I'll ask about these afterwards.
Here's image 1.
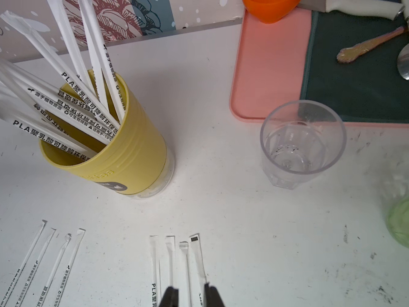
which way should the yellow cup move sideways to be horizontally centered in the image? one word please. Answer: right
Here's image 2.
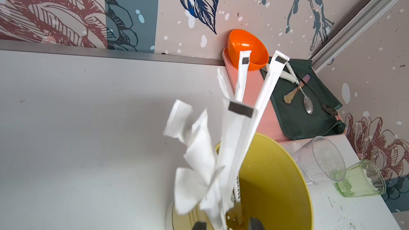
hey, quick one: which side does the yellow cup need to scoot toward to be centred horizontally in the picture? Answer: left
